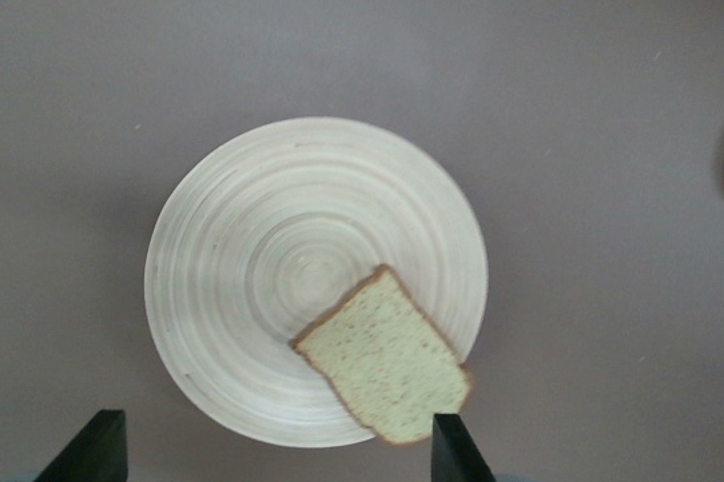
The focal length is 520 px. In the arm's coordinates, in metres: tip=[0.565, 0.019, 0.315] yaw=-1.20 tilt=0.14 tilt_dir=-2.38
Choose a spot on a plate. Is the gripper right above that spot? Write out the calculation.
Plate: at (290, 214)
Where the gripper would land: (283, 223)
Gap right in the image ≈ 0.005 m
Gap up in the image ≈ 0.009 m
Image right, in the arm's axes = (cos(yaw), sin(yaw)) = (cos(-1.20), sin(-1.20)) = (0.362, -0.932)
Image up, in the arm's axes = (-sin(yaw), cos(yaw)) = (0.932, 0.362)
Move = gap right × image right + gap up × image up = 0.005 × (0.362, -0.932) + 0.009 × (0.932, 0.362) = (0.010, -0.001) m
Target = tip + move = (0.565, 0.019) + (0.010, -0.001) = (0.575, 0.018) m
Length of the move = √(0.010² + (-0.001)²) = 0.010 m
Lined up (within 0.02 m)? 0.010 < 0.02, so yes
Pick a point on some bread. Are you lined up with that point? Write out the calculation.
Bread: at (388, 362)
Where the gripper would land: (283, 223)
Gap right in the image ≈ 0.088 m
Gap up in the image ≈ -0.121 m
Image right, in the arm's axes = (cos(yaw), sin(yaw)) = (cos(-1.20), sin(-1.20)) = (0.362, -0.932)
Image up, in the arm's axes = (-sin(yaw), cos(yaw)) = (0.932, 0.362)
Move = gap right × image right + gap up × image up = 0.088 × (0.362, -0.932) + (-0.121) × (0.932, 0.362) = (-0.081, -0.126) m
Target = tip + move = (0.565, 0.019) + (-0.081, -0.126) = (0.484, -0.107) m
Length of the move = √((-0.081)² + (-0.126)²) = 0.150 m
Lined up (within 0.02 m)? 0.150 ≥ 0.02, so no
